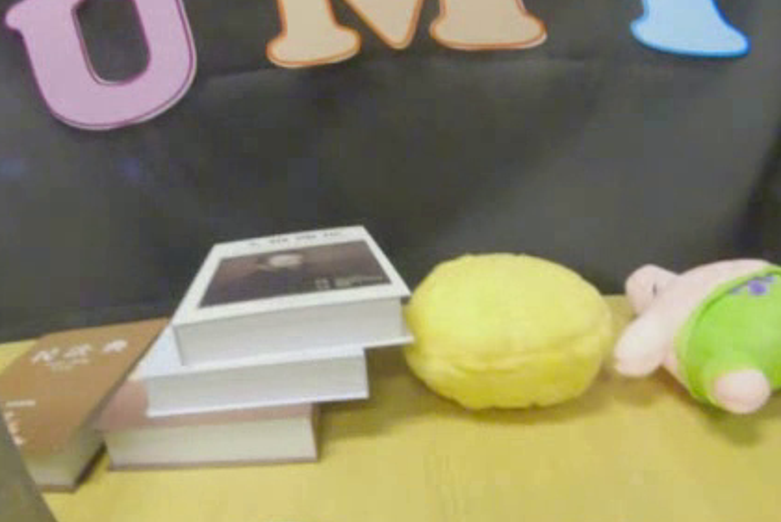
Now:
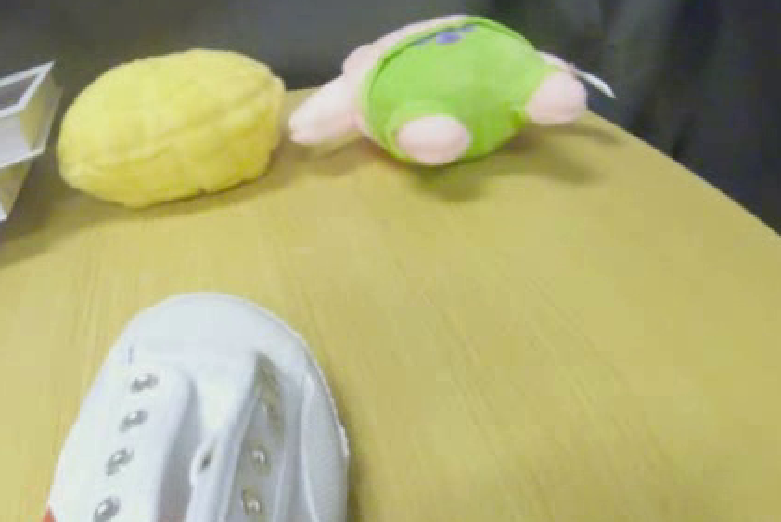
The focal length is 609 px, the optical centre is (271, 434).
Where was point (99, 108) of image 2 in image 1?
[472, 312]
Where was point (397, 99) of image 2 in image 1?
[716, 346]
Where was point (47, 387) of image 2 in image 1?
out of view
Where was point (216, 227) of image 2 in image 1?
[555, 443]
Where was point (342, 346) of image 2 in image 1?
out of view
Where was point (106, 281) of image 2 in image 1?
[464, 478]
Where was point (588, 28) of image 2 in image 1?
out of view
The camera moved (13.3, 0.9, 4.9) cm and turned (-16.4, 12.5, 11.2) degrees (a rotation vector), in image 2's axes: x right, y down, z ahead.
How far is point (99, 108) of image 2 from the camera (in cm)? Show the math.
Same point in image 1: (472, 312)
Lens distortion: too large to triangulate
Estimated depth ~ 34.3 cm
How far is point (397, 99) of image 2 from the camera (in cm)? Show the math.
Same point in image 1: (716, 346)
Lens distortion: too large to triangulate
Estimated depth ~ 31.6 cm
